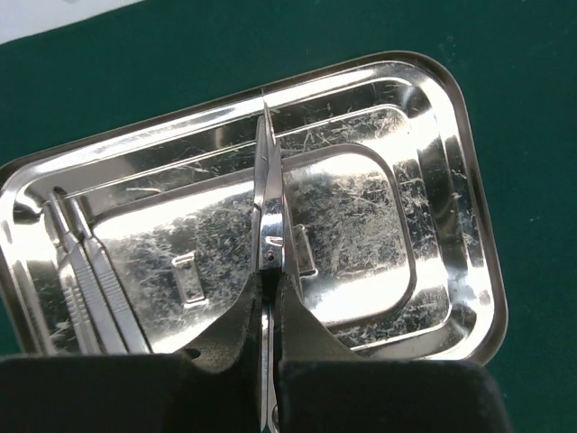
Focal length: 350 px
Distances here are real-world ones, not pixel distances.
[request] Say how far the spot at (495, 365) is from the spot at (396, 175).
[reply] 11.5cm
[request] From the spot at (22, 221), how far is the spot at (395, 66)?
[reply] 20.9cm
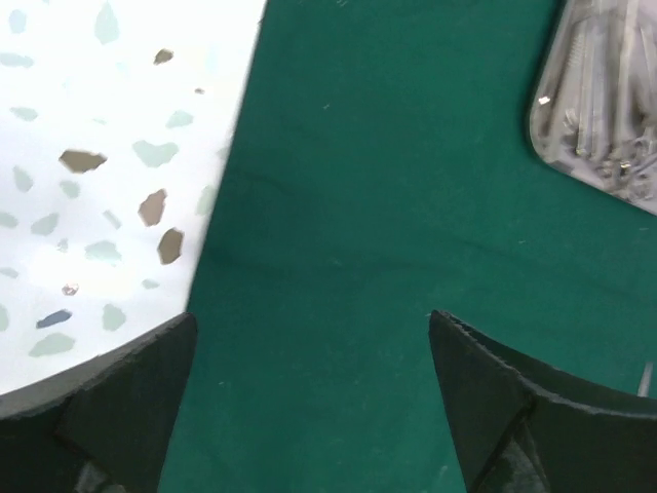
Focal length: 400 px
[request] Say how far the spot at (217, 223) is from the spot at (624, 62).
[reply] 33.9cm
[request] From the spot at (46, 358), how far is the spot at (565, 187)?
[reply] 37.1cm
